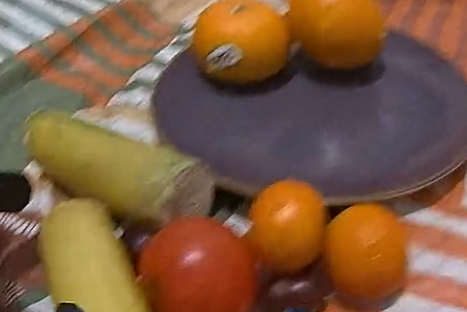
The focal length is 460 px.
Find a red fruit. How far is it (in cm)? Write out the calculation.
Position in the image: (200, 274)
Edges: (149, 304), (253, 252)
Apparent span = √((253 - 149)² + (304 - 252)²) = 116 px
Actual span ≈ 4.1 cm
Distance from the camera = focal length · actual span / apparent span = 460 · 4.1 / 116 = 16.3 cm
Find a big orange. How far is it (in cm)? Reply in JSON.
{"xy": [334, 18], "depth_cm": 23.7}
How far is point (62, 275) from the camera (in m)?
0.17
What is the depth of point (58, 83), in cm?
31.7
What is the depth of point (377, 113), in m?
0.24
